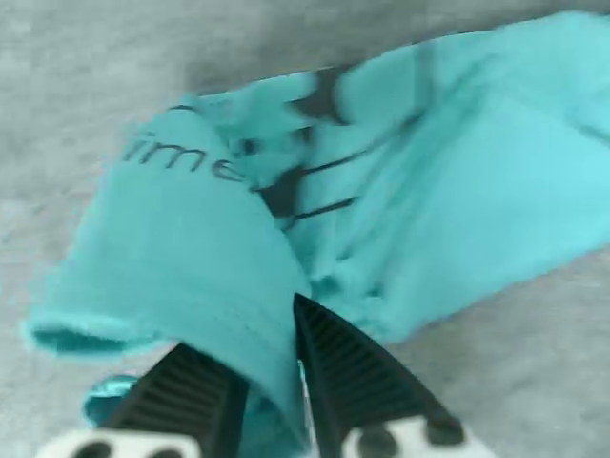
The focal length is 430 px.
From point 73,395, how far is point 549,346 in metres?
0.263

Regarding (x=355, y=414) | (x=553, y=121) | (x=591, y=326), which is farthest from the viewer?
(x=591, y=326)

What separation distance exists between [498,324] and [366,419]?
17.3 centimetres

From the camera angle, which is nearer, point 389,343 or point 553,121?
point 553,121

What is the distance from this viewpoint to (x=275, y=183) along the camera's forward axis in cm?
18.2

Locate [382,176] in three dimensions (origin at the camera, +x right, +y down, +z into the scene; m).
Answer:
(0.033, -0.022, 0.182)

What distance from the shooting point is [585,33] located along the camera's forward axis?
0.181 metres

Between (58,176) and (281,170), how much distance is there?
0.376ft

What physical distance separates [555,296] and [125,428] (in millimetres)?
218

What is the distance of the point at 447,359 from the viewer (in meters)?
0.234

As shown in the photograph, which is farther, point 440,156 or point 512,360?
point 512,360

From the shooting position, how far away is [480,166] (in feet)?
0.590

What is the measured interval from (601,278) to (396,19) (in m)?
0.165

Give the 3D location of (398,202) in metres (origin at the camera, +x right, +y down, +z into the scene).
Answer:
(0.041, -0.011, 0.184)

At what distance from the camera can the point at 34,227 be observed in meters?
0.218

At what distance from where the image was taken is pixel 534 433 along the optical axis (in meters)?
0.245

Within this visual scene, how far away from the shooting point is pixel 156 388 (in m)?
0.091

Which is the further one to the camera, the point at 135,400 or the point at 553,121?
the point at 553,121

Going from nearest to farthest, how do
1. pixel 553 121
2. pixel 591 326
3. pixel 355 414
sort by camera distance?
pixel 355 414 < pixel 553 121 < pixel 591 326

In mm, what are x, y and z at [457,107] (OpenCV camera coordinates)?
(63, -50, 177)

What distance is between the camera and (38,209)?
0.706ft

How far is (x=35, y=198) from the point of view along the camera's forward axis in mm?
214

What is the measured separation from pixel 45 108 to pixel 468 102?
191 mm
